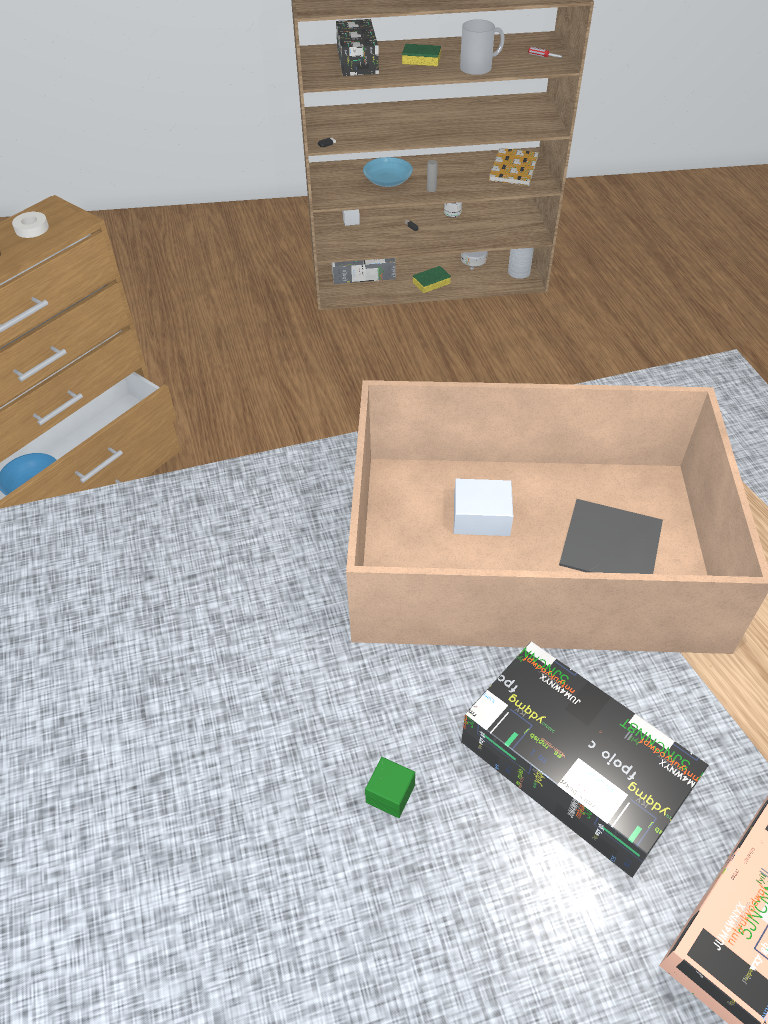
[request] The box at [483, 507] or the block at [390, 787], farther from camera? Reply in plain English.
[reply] The box, by depth.
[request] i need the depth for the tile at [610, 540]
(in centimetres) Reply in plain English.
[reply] Maybe 94.1cm.
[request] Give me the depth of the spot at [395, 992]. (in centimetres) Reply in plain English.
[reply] Estimated at 66.6cm.
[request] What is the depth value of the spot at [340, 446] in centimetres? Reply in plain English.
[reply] Approximately 104.8cm.
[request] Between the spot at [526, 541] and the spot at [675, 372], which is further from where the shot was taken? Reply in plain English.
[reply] The spot at [675, 372] is more distant.
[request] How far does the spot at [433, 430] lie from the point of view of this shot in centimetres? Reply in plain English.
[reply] 98.9cm.
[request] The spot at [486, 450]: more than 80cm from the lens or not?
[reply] yes
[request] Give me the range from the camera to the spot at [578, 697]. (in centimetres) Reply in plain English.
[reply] I'd say 76.3cm.
